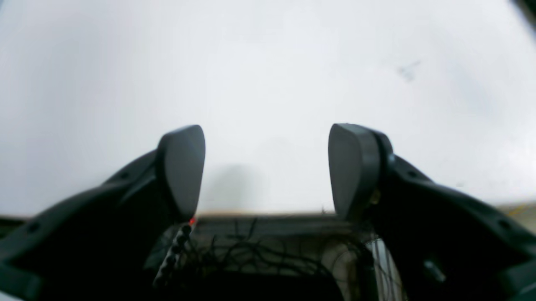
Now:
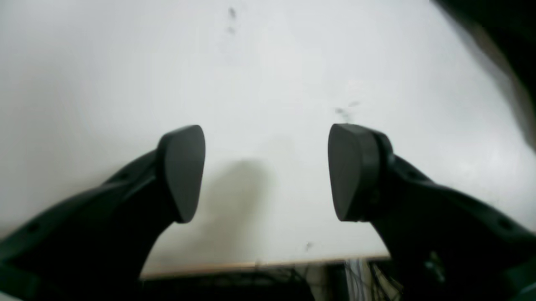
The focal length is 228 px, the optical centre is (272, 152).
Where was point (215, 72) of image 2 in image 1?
[277, 42]
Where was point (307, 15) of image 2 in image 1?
out of view
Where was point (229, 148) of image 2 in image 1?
[290, 111]
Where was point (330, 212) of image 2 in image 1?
hidden
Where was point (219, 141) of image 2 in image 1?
[280, 105]
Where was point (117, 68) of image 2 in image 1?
[189, 39]
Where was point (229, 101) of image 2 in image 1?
[291, 68]
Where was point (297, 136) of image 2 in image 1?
[355, 101]
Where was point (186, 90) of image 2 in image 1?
[251, 58]
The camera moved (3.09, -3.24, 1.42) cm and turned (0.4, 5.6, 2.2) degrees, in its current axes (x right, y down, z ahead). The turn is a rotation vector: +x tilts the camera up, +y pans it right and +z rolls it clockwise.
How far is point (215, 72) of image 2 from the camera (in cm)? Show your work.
In image 1: (277, 42)
Lens distortion: small
With the camera's turn undone = (277, 42) rotated by (-0.4, -5.6, -2.2) degrees = (251, 44)
Disparity in x = 251 - 215 = 36 px
Pixels from centre = 251 - 272 = -21 px
Depth = (focal length * move right - pixels from centre * move ahead) / disparity = (228 * 3.09 - (-21) * 1.42) / 36 = (704.52 - (-29.82)) / 36 = 734.34 / 36 = 20.4 cm
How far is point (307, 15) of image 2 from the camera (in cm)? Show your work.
In image 1: out of view, so can't triangulate
Estimated depth ≈ 20.9 cm
